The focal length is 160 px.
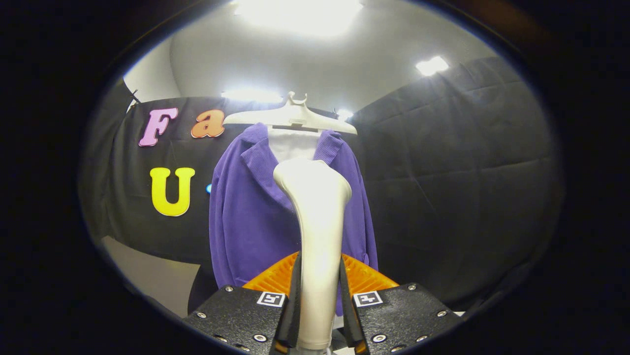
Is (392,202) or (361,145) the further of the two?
(361,145)

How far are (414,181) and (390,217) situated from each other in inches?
9.67

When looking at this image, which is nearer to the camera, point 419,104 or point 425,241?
point 425,241

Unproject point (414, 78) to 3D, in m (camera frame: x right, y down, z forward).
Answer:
(0.542, -0.681, 0.594)

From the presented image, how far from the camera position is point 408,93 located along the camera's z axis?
2.168ft

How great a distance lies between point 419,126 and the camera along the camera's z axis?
62.7 cm

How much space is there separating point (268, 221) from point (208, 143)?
782mm

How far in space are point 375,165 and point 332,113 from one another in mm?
698

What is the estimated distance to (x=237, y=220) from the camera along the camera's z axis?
27.5cm

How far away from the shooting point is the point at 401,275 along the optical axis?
610 mm

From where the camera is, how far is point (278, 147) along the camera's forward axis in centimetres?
34.9

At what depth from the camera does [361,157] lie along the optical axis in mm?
1015

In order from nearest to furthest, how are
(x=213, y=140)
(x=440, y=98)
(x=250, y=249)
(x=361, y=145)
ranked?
1. (x=250, y=249)
2. (x=440, y=98)
3. (x=213, y=140)
4. (x=361, y=145)

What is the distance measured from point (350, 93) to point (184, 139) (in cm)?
289.1

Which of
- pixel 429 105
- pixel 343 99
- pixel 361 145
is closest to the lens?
pixel 429 105

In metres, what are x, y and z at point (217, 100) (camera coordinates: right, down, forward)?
(-0.682, -0.643, 0.784)

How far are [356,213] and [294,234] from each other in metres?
0.147

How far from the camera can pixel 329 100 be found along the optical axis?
9.347 ft

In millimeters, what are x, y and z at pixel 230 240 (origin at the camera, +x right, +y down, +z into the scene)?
(-169, 124, 260)

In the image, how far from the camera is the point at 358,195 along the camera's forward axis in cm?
36.7

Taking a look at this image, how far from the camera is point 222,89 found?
1969mm

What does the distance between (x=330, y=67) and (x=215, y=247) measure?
2662 millimetres

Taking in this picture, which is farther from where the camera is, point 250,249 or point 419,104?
point 419,104
